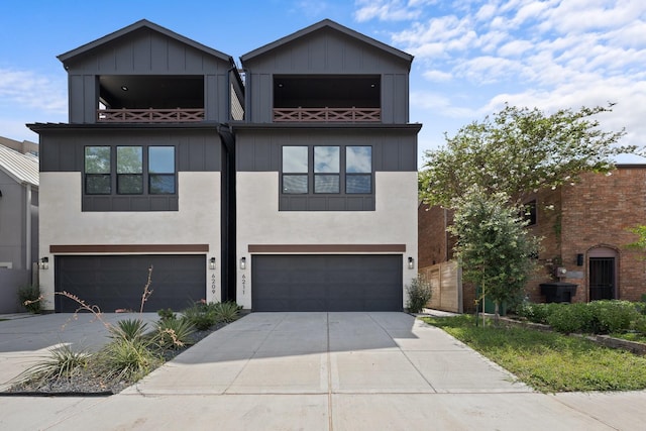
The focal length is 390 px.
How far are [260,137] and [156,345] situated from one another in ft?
27.3

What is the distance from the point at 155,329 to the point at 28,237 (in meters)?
9.71

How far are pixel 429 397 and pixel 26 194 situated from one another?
54.4 ft

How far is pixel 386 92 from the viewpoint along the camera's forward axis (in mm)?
14594

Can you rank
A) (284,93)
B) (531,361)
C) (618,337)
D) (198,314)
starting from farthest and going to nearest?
(284,93), (198,314), (618,337), (531,361)

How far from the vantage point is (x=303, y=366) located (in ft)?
22.5

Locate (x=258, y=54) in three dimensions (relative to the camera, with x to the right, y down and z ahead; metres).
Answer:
(-2.34, -5.89, 14.34)

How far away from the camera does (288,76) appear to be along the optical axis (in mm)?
14797

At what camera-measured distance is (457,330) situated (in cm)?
977

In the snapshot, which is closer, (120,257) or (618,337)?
(618,337)

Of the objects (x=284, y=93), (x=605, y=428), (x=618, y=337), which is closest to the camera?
(x=605, y=428)

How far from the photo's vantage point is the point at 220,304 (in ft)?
42.0

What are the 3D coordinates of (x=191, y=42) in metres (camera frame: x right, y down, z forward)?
(-4.84, -6.34, 14.45)

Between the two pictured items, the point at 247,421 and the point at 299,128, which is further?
the point at 299,128

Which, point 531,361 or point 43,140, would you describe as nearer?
point 531,361

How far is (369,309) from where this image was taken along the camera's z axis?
14.0 metres

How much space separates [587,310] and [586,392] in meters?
4.51

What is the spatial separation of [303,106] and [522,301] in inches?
464

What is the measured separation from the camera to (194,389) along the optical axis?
5.82 meters

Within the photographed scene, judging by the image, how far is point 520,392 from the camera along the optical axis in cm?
564

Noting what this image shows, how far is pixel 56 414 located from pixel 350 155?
1123 cm

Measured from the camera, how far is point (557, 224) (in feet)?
47.7

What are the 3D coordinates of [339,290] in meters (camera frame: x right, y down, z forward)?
(0.60, 2.68, 14.09)
